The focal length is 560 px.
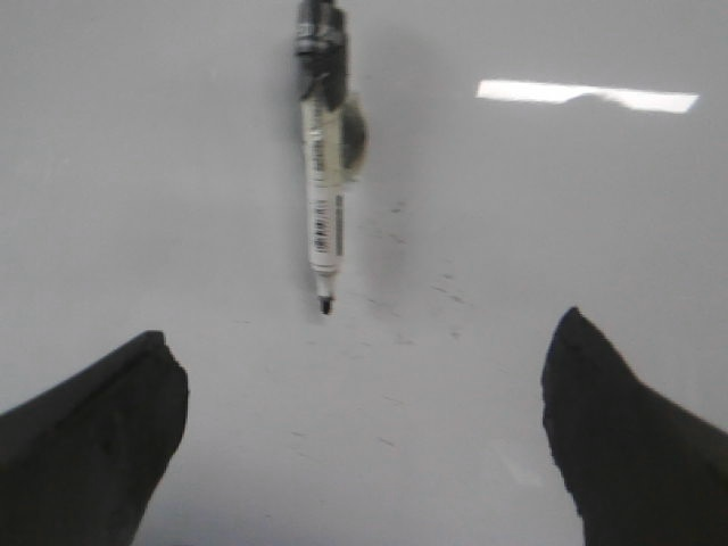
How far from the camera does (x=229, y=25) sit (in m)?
0.26

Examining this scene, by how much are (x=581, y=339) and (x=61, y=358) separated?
0.972 feet

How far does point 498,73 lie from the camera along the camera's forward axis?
251 mm

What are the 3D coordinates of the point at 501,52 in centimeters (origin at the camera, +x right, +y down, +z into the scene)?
(6.1, -8.7, 25.0)

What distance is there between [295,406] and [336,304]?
62mm

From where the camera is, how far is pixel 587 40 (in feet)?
0.80

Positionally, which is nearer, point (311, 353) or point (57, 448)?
point (57, 448)

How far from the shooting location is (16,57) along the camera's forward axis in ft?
0.92

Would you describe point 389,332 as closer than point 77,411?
No

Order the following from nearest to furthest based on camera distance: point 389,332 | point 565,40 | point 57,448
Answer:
point 57,448, point 565,40, point 389,332

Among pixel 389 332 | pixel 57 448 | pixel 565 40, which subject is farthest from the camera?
pixel 389 332

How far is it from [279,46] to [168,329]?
15.6cm

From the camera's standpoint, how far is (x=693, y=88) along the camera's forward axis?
0.793 feet

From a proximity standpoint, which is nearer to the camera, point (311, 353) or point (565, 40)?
point (565, 40)

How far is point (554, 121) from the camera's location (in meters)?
0.25

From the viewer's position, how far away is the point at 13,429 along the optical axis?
7.0 cm

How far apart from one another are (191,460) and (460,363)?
15.9 centimetres

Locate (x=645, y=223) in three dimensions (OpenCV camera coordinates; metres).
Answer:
(0.128, -0.011, 0.256)

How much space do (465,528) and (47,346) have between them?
248 millimetres

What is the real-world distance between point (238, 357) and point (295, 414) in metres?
0.04

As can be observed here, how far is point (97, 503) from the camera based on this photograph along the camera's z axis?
3.09 inches

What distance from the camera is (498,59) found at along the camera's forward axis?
25.0cm

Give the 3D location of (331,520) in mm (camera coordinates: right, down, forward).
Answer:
(-19, 151, 311)
